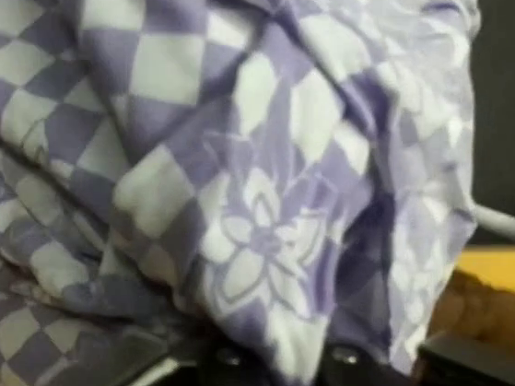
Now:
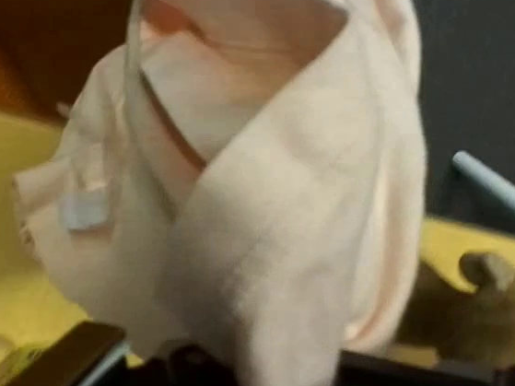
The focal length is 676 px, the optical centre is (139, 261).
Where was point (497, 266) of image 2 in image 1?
out of view
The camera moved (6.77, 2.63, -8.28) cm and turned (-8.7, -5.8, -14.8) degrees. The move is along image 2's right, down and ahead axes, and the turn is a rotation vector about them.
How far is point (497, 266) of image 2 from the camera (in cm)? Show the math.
In image 1: out of view, so can't triangulate
Depth by eye ~ 36.4 cm
